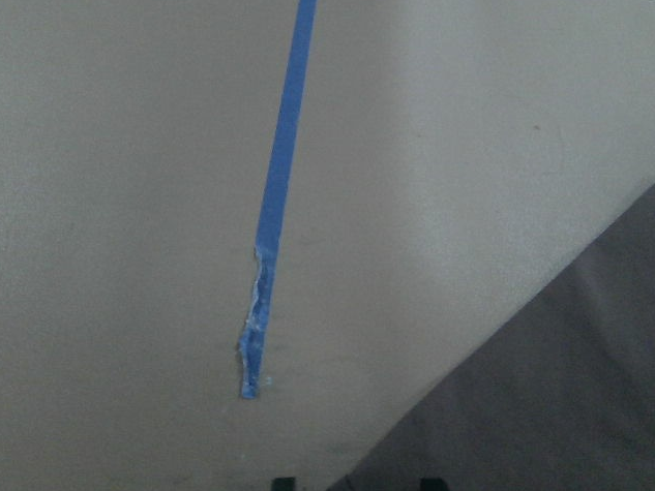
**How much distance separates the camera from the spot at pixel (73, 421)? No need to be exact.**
Approximately 6 inches.

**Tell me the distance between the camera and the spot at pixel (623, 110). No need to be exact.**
Approximately 10 inches.

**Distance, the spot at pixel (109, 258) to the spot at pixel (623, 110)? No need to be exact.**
Approximately 10 inches.

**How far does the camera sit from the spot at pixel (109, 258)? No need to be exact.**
Approximately 7 inches.

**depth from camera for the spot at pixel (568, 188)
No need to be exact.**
Approximately 9 inches.

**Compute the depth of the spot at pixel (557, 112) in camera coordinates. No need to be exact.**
Approximately 10 inches.

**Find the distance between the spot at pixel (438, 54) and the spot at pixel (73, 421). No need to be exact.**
Approximately 9 inches.

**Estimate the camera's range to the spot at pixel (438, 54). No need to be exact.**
Approximately 10 inches.

